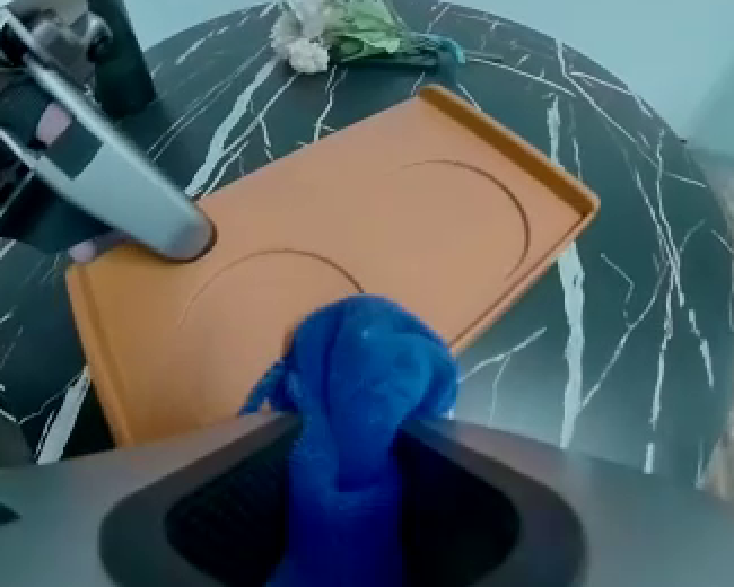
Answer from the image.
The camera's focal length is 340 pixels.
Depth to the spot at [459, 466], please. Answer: 3.1 inches
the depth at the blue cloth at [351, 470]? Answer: 3.8 inches
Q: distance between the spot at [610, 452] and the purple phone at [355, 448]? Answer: I can't see the purple phone here.
